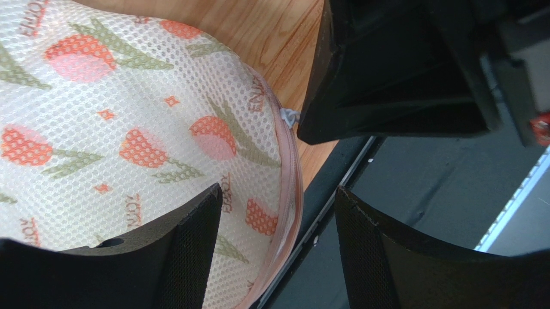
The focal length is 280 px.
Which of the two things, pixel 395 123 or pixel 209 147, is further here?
pixel 209 147

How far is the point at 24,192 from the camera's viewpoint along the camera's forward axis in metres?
0.140

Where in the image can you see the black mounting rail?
(328, 210)

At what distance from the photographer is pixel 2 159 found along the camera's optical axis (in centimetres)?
13.5

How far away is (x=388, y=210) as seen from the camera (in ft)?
0.690

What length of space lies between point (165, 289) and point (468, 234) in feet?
0.767

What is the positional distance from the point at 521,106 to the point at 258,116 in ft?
0.304

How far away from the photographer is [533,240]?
228mm

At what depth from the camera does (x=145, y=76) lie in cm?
13.8

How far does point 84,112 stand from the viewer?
0.137 metres

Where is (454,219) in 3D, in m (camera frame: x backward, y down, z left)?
(-0.217, 0.049, -0.138)

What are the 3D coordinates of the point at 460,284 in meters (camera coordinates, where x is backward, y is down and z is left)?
(-0.050, 0.023, -0.033)

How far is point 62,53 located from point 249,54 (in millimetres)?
101

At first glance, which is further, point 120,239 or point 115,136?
point 115,136

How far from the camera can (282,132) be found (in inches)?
5.18

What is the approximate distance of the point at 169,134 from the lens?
14.5 centimetres

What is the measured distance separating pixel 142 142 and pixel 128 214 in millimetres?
40

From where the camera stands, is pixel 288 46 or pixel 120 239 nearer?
pixel 120 239
